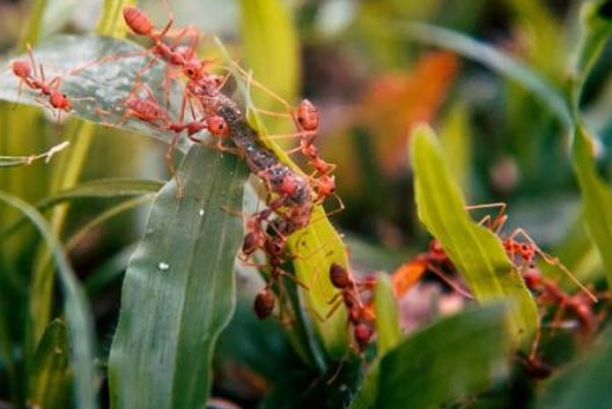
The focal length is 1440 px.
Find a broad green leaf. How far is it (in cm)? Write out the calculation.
Pixel: (467, 235)
Opposite edges: (411, 135), (528, 337)
Size in the image = √((528 − 411)² + (337 − 135)²) = 233 px
Physical size ≈ 1.7 cm
Distance from the camera = focal length × physical size / size in the image = 1440 × 1.7 / 233 = 10.5 cm
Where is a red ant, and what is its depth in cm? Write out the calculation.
Pixel: (524, 246)
Opposite edges: (471, 205), (597, 301)
Size in the image = √((597 − 471)² + (301 − 205)²) = 158 px
Physical size ≈ 1.3 cm
Distance from the camera = focal length × physical size / size in the image = 1440 × 1.3 / 158 = 11.8 cm
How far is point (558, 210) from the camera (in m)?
0.144
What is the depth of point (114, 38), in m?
0.116
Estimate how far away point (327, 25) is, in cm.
15.9
